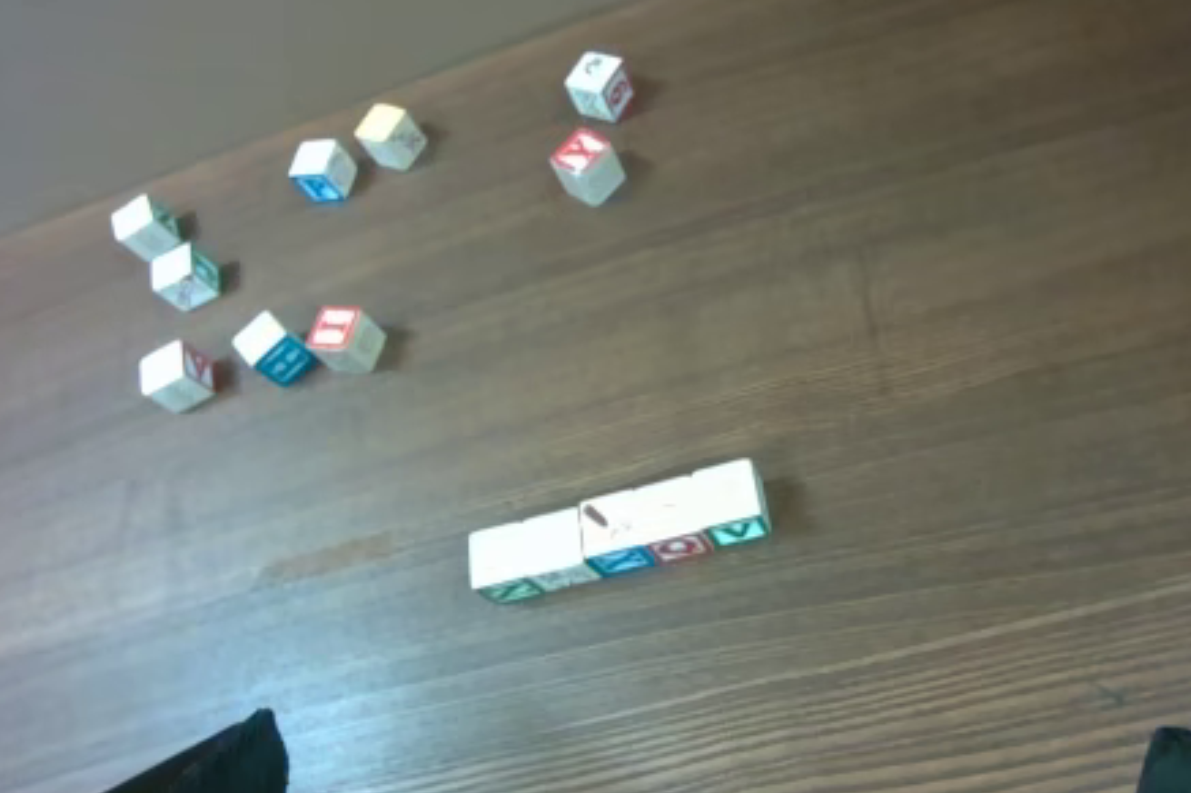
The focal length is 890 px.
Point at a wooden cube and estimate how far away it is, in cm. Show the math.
Position in the image: (178, 382)
Edges: (162, 347), (192, 408)
Apparent size = √((192 - 162)² + (408 - 347)²) = 68 px
Physical size ≈ 4.3 cm
Depth = focal length × physical size / apparent size = 890 × 4.3 / 68 = 56.3 cm
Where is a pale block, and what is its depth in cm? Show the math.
Position in the image: (347, 339)
Edges: (317, 324), (378, 354)
Apparent size = √((378 - 317)² + (354 - 324)²) = 68 px
Physical size ≈ 3.9 cm
Depth = focal length × physical size / apparent size = 890 × 3.9 / 68 = 51.0 cm
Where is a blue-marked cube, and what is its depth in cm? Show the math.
Position in the image: (268, 347)
Edges: (249, 326), (299, 376)
Apparent size = √((299 - 249)² + (376 - 326)²) = 71 px
Physical size ≈ 4.2 cm
Depth = focal length × physical size / apparent size = 890 × 4.2 / 71 = 52.6 cm
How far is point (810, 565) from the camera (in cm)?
42.9
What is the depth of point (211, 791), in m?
0.081
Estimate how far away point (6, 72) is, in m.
0.614
